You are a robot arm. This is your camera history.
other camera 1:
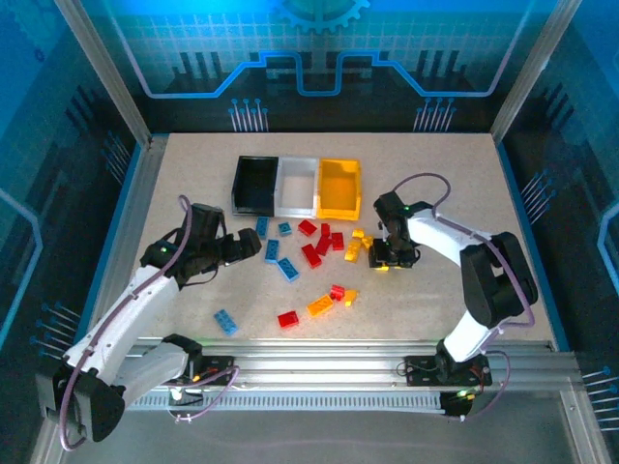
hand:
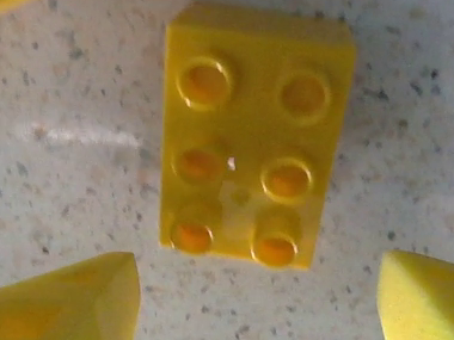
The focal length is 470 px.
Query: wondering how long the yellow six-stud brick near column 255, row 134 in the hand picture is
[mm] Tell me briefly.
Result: About 50 mm, I think.
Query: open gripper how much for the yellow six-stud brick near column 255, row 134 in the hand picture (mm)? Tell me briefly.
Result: 32 mm or so.
